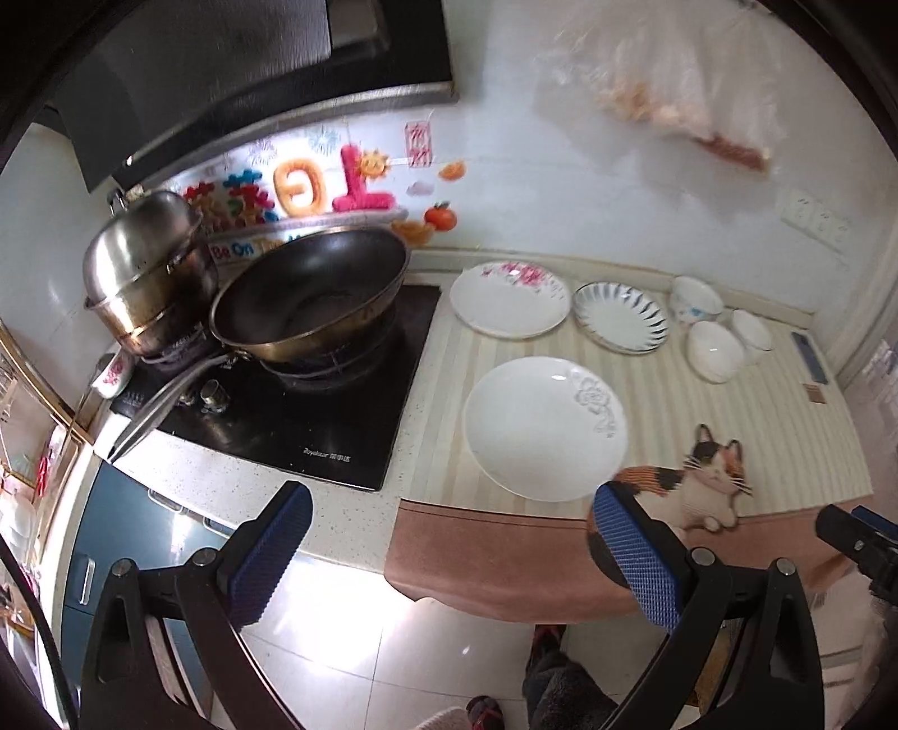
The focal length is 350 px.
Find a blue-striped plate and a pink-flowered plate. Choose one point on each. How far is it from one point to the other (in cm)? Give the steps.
Blue-striped plate: pixel (621, 318), depth ≈ 59.7 cm
Pink-flowered plate: pixel (509, 299), depth ≈ 64.1 cm
Difference across the image ≈ 21.5 cm
Depth difference = 64.1 − 59.7 = 4.4 cm
Straight-line distance = √(difference across the image² + depth difference²) = √(21.5² + 4.4²) = 21.9 cm
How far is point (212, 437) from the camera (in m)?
0.47
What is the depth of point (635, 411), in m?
0.46
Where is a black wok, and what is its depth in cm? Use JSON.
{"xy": [312, 292], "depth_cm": 56.9}
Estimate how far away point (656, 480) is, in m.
0.39
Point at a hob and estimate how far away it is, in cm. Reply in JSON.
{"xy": [315, 427], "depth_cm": 47.3}
